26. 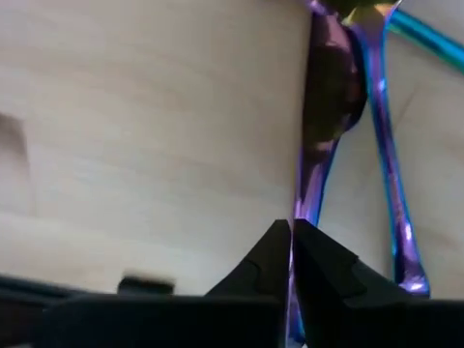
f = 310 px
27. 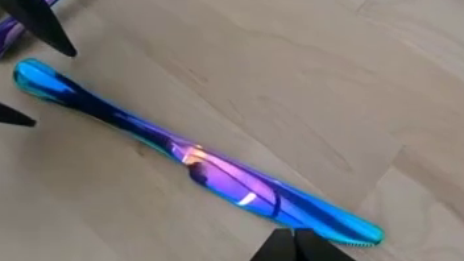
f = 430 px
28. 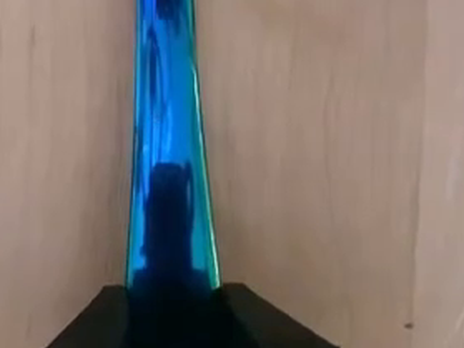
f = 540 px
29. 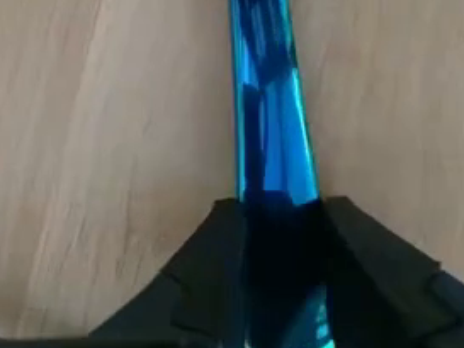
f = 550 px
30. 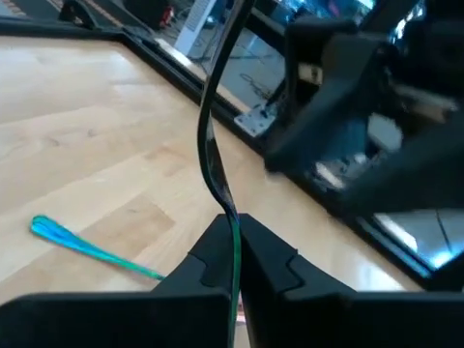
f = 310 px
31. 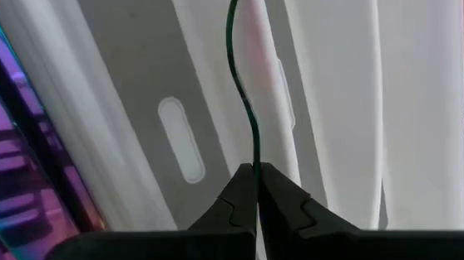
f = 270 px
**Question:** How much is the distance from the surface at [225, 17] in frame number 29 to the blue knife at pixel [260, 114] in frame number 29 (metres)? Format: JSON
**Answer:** {"value_m": 0.017}

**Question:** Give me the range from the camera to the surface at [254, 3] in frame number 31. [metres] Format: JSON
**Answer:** {"value_m": 0.132}

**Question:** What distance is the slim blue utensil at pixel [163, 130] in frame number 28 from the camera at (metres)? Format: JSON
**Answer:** {"value_m": 0.105}

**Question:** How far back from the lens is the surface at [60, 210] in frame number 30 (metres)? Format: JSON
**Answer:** {"value_m": 0.260}

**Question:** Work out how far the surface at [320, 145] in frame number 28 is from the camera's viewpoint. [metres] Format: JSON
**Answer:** {"value_m": 0.114}

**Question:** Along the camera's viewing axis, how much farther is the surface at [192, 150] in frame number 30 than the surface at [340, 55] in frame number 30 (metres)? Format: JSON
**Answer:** {"value_m": 0.305}

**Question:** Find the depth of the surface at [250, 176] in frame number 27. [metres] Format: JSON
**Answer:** {"value_m": 0.217}

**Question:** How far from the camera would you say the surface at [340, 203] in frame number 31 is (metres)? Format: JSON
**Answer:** {"value_m": 0.188}

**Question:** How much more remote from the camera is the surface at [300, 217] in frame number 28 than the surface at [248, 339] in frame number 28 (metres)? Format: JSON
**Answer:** {"value_m": 0.026}

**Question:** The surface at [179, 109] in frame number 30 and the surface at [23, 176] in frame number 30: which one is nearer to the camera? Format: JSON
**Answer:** {"value": "surface at [23, 176] in frame number 30"}

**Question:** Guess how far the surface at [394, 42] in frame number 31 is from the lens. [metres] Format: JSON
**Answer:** {"value_m": 0.167}

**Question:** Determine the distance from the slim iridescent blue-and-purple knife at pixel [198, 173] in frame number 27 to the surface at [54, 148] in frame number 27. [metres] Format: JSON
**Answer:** {"value_m": 0.085}

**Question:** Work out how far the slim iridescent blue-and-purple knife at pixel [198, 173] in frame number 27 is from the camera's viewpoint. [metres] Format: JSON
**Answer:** {"value_m": 0.223}

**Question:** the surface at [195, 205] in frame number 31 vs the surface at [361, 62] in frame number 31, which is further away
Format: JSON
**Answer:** {"value": "surface at [361, 62] in frame number 31"}

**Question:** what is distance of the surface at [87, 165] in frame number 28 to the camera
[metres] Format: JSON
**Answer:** {"value_m": 0.108}

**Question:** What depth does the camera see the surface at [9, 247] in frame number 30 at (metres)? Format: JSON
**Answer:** {"value_m": 0.213}

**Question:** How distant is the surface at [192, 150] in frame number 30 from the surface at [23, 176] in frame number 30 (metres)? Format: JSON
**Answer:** {"value_m": 0.242}

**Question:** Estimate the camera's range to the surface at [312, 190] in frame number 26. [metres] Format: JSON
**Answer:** {"value_m": 0.111}

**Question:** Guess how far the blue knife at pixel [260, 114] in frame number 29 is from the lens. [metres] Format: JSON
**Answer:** {"value_m": 0.091}

